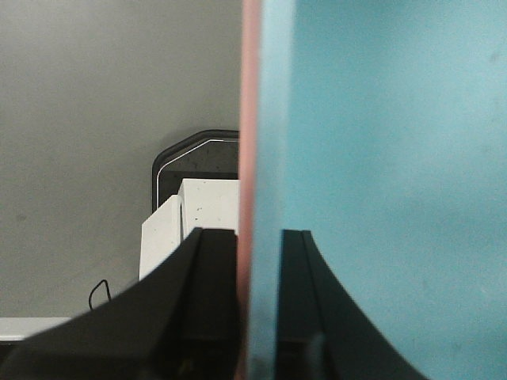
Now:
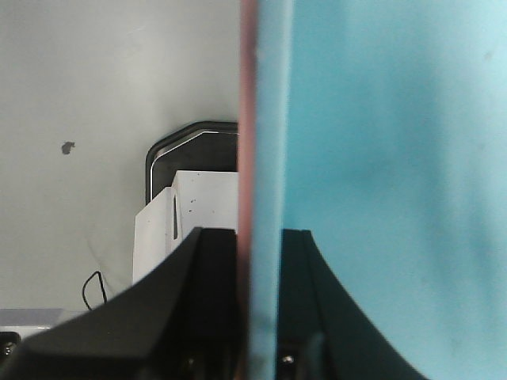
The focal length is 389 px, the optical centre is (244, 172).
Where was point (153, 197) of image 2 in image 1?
[159, 205]
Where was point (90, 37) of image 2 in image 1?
[98, 48]
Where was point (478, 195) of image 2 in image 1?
[483, 199]
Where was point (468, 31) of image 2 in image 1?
[470, 37]
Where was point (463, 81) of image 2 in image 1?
[466, 87]
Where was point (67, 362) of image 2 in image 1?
on the gripper
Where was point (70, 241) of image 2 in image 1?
[76, 249]
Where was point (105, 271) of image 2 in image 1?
[112, 280]
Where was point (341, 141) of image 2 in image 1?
[345, 146]
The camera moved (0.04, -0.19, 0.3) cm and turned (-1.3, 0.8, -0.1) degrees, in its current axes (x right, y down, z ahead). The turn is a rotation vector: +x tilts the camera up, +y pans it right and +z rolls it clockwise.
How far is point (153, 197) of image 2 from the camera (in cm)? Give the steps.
Same point in image 1: (159, 205)
Lens distortion: small
Corrected for the turn = (159, 205) rotated by (1.3, -0.8, 0.1) degrees = (153, 196)
Shift in y = 196 − 197 = -1 px, too small to triangulate
Estimated depth ≈ 92.4 cm
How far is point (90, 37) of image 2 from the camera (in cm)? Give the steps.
Same point in image 1: (98, 48)
Lens distortion: small
Corrected for the turn = (98, 48) rotated by (1.3, -0.8, 0.1) degrees = (91, 37)
Shift in x = 91 − 90 = 1 px, too small to triangulate
Estimated depth ≈ 95.0 cm
